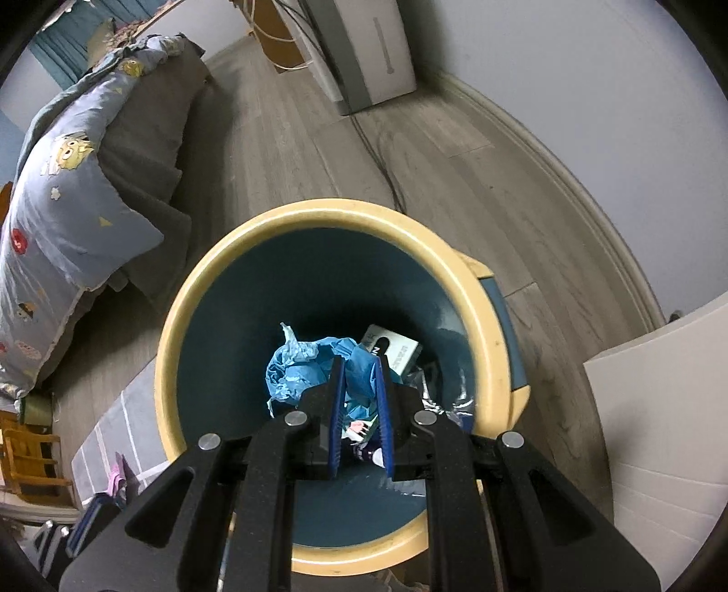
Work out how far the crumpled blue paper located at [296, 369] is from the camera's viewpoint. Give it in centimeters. 13.1 centimeters
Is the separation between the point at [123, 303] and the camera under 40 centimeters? no
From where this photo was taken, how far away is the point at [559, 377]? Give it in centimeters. 32.0 centimeters
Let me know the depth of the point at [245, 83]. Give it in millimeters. 1005 millimeters
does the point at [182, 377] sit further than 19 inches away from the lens no
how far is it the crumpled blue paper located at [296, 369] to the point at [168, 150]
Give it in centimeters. 91.3 centimeters
